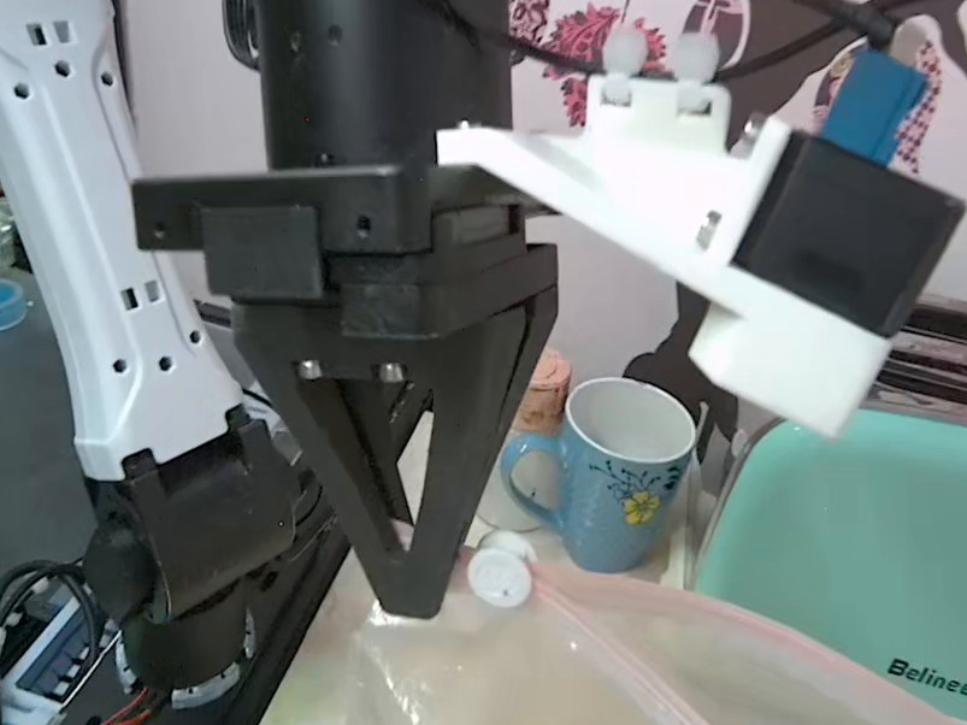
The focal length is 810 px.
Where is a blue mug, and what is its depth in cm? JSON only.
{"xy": [620, 412], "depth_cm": 53.6}
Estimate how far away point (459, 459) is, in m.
0.184
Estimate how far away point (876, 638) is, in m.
0.434
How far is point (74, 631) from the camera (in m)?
0.454
